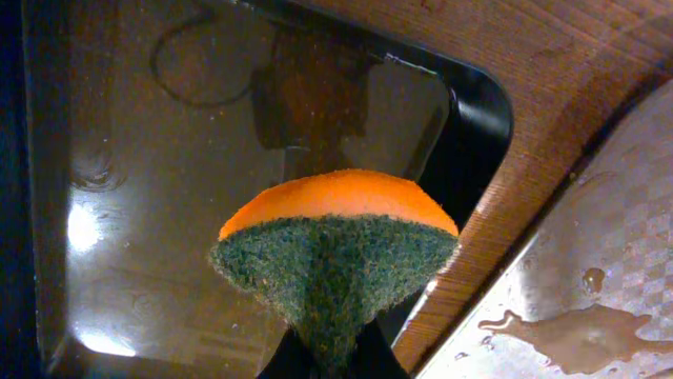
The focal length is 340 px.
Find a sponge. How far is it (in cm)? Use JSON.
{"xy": [338, 242], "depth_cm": 6.9}
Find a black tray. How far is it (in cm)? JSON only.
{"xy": [466, 157], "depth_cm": 16.9}
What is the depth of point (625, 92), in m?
0.16
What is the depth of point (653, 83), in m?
0.16
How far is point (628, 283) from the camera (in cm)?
21.5
